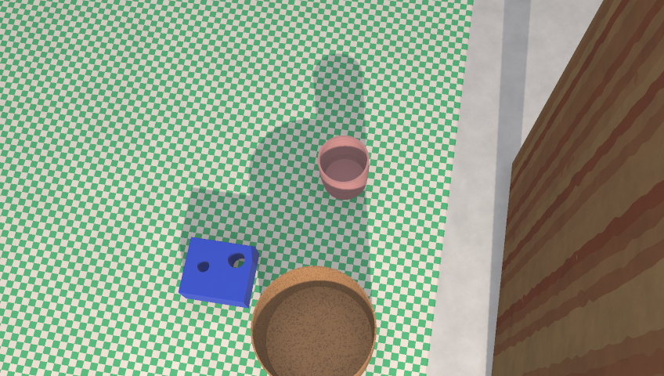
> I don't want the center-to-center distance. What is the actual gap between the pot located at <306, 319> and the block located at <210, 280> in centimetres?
3.1 cm
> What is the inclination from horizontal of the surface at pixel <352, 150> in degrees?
88°
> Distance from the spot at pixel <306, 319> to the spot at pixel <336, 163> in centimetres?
22.1 cm
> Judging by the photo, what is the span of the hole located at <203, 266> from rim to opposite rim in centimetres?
1.6 cm
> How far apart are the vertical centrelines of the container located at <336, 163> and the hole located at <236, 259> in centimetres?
18.7 cm
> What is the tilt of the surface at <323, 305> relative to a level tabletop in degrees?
0°
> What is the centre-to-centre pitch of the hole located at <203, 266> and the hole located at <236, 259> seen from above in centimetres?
4.3 cm
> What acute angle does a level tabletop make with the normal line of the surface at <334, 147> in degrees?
1°
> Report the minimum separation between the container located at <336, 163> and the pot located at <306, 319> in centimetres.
11.8 cm
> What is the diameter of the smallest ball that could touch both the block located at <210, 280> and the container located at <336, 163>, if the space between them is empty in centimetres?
12.4 cm
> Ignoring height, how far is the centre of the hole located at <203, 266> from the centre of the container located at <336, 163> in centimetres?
22.5 cm
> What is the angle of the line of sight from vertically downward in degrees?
19°
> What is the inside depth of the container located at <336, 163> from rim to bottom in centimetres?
7.3 cm
